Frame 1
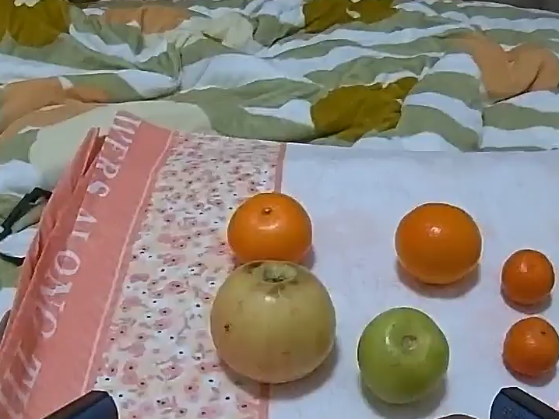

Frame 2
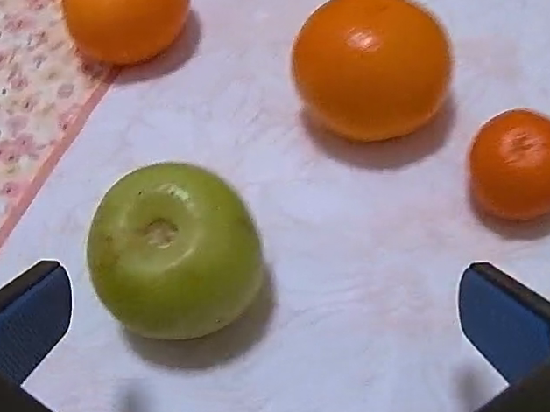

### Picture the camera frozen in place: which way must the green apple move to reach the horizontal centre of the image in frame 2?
right

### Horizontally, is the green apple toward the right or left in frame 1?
right

